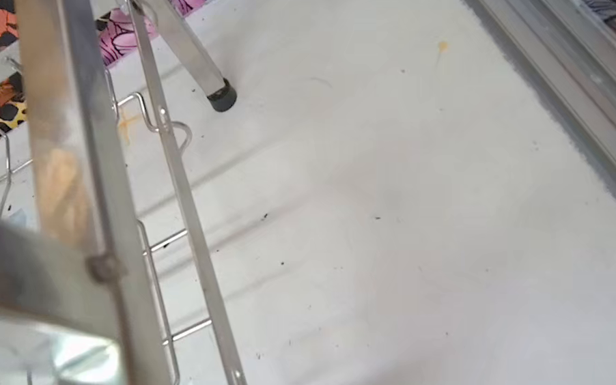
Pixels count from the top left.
lens-to-point <319, 15> distance ... 11.8 in.
point <366, 247> depth estimate ... 9.1 in.
3D distance between point <348, 202> and point <521, 349> ... 3.9 in.
closest to lens, point <280, 362> or point <592, 24> ... Point <280, 362>.
depth to point <521, 349> ... 7.8 in.
point <515, 122> depth value ... 9.5 in.
point <348, 202> distance from viewpoint ... 9.6 in.
